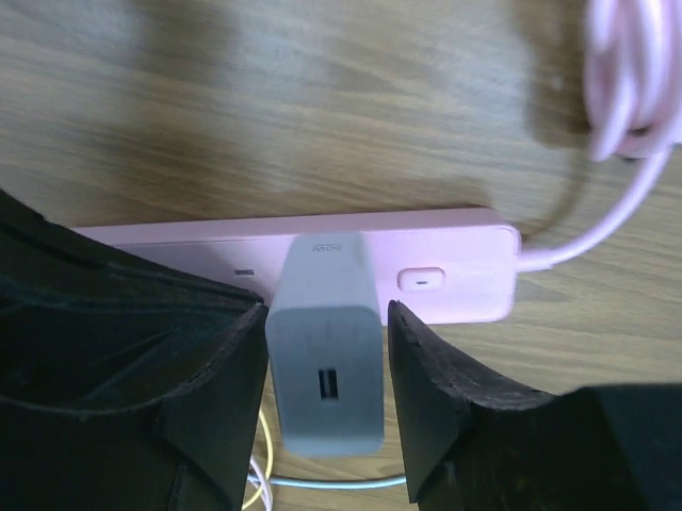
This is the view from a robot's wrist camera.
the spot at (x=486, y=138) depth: 17.2 centimetres
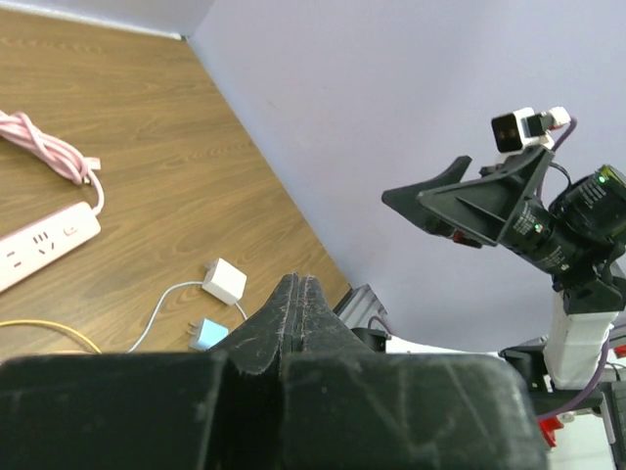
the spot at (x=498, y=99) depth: 68.9 centimetres
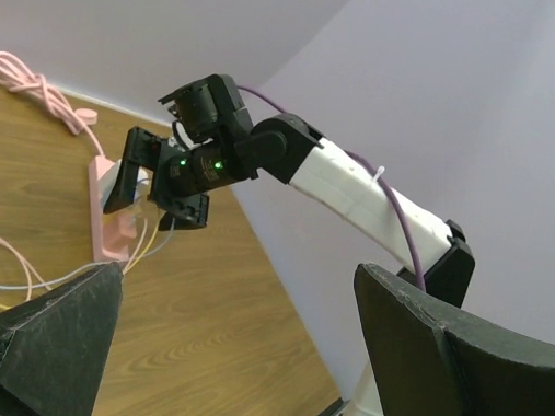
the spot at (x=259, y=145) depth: 45.4 centimetres
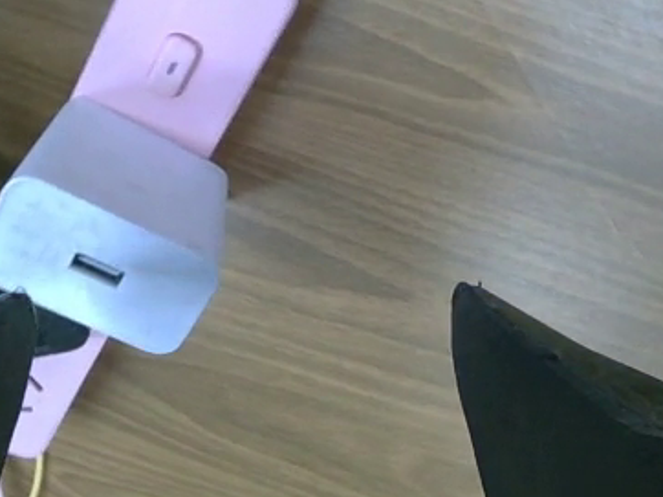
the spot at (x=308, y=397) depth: 26.8 centimetres
